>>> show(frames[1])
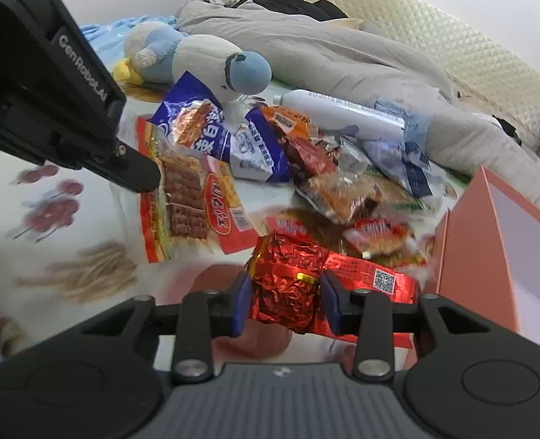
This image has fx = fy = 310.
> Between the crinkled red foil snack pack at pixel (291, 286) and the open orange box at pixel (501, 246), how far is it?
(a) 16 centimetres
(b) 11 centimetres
(a) 16 centimetres
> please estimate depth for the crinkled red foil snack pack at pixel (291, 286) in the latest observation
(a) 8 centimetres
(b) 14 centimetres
(b) 14 centimetres
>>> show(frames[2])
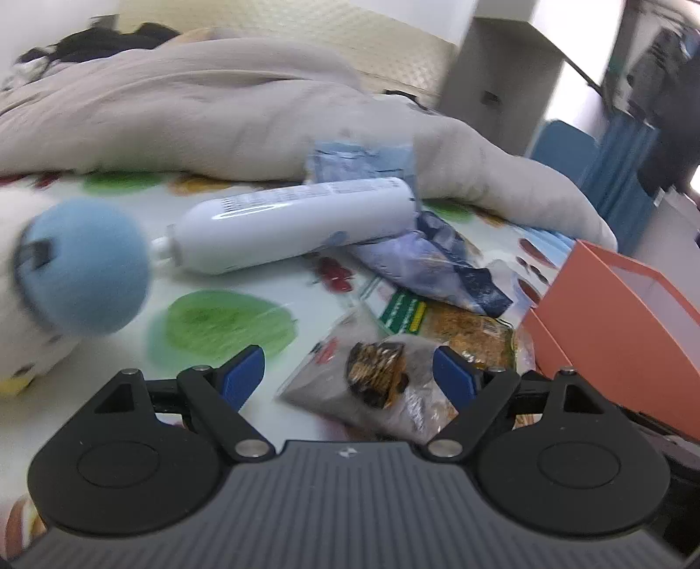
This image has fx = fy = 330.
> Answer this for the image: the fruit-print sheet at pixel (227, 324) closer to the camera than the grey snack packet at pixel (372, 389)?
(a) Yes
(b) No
(b) No
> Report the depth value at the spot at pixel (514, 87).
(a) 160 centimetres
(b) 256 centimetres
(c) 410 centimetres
(a) 160 centimetres
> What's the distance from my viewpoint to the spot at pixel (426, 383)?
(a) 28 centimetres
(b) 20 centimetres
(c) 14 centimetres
(b) 20 centimetres
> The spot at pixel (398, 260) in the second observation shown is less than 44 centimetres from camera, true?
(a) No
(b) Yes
(b) Yes
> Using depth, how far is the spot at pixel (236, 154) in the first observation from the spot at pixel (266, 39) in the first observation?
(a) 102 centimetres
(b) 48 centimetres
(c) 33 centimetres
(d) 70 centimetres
(b) 48 centimetres
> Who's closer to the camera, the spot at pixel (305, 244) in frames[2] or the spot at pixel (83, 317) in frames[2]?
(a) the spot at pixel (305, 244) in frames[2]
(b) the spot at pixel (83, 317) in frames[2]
(b) the spot at pixel (83, 317) in frames[2]
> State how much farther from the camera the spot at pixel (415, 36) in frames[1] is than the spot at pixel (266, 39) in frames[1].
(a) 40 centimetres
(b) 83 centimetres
(b) 83 centimetres
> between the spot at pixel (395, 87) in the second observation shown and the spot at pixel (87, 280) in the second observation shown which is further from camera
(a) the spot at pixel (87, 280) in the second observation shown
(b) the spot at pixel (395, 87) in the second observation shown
(b) the spot at pixel (395, 87) in the second observation shown
